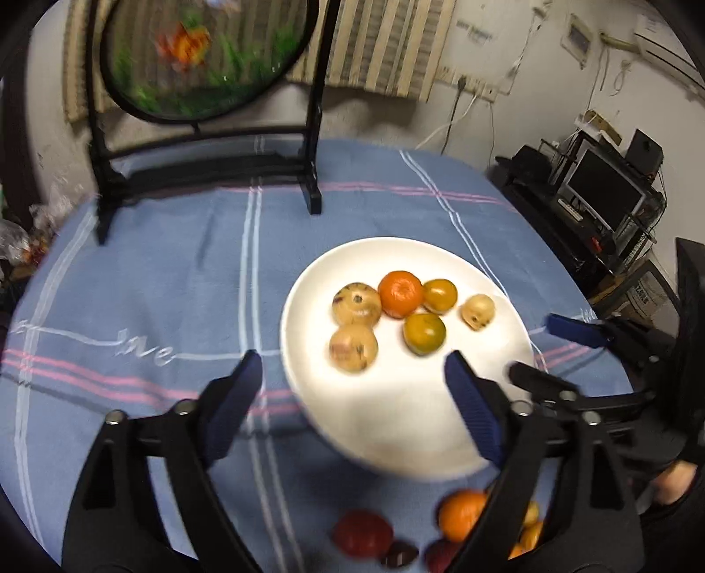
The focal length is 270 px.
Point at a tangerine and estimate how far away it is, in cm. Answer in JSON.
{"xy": [400, 289], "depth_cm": 25.1}
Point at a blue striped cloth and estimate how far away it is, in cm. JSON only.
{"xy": [131, 323], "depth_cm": 20.2}
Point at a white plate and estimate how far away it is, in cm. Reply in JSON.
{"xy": [392, 416], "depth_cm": 20.4}
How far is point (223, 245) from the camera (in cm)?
29.7
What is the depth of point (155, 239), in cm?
28.1
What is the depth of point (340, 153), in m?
0.504
